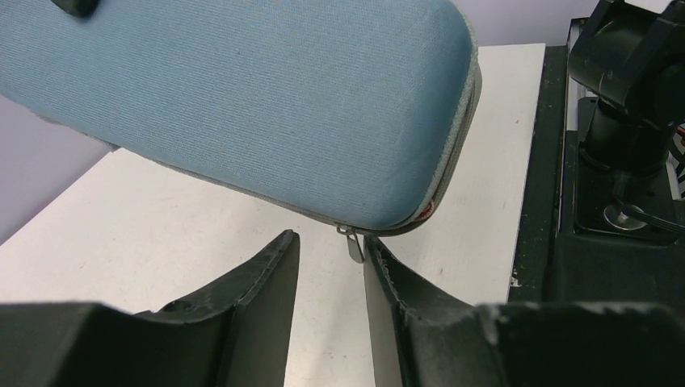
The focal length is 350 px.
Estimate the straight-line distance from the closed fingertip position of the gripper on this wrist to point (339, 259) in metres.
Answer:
0.21

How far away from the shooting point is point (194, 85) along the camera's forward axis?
4.21 inches

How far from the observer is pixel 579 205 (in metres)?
0.32

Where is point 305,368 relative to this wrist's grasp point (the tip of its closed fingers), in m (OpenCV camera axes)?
(-0.024, 0.125, 0.139)

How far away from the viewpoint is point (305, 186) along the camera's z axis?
10.4cm

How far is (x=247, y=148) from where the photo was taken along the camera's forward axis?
0.350ft

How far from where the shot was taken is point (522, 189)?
1.163ft

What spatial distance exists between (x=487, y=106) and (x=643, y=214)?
0.22 metres

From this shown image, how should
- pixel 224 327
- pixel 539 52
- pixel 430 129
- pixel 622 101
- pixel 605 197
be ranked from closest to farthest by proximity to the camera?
pixel 224 327, pixel 430 129, pixel 622 101, pixel 605 197, pixel 539 52

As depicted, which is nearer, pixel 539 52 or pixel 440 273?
pixel 440 273

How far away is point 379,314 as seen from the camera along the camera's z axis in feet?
0.29

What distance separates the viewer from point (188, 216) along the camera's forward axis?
0.46 metres

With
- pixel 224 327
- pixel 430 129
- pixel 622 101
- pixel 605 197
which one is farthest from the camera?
pixel 605 197

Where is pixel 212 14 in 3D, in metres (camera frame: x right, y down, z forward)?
(-0.038, -0.055, 0.103)

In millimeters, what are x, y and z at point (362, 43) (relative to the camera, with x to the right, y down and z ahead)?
(6, -42, 94)

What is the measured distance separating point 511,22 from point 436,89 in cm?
59.1

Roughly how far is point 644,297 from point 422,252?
6.65 inches

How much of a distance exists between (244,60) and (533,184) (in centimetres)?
34.2

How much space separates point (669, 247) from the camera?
27.6 centimetres

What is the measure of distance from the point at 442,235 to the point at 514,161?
0.12 m

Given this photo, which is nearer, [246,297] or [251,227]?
[246,297]

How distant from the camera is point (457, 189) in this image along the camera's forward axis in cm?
37.6

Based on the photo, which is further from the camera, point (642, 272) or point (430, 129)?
point (642, 272)

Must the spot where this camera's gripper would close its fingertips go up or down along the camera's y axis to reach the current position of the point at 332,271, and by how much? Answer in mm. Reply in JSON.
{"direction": "down", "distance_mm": 56}

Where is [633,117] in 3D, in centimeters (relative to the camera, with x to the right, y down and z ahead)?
(23.2, -6.4, 27.4)

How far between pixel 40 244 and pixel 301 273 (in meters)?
0.43

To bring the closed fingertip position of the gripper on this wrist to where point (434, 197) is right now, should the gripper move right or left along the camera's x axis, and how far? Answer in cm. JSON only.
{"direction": "right", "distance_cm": 3.5}
